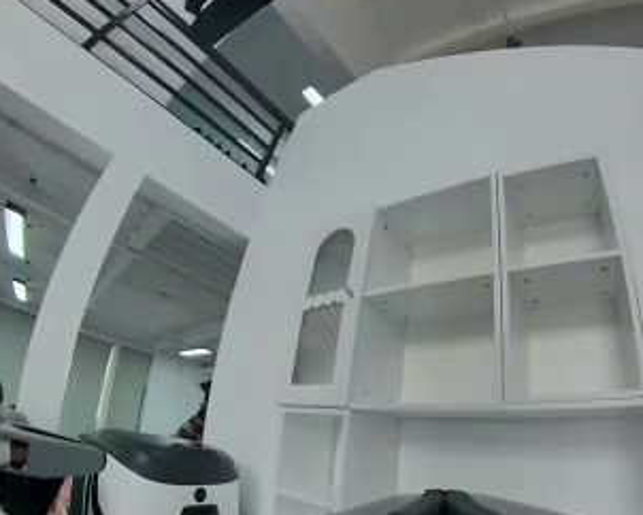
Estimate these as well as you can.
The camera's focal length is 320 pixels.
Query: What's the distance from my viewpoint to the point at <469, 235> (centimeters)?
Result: 106.2 cm, roughly.
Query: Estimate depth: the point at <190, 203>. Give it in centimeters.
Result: Maybe 214.6 cm.
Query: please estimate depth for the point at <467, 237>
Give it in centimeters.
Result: Depth: 106.8 cm.
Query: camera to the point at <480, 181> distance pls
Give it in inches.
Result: 34.0 in from the camera.
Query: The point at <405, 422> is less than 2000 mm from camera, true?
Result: Yes
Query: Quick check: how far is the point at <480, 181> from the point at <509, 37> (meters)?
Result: approx 4.550 m
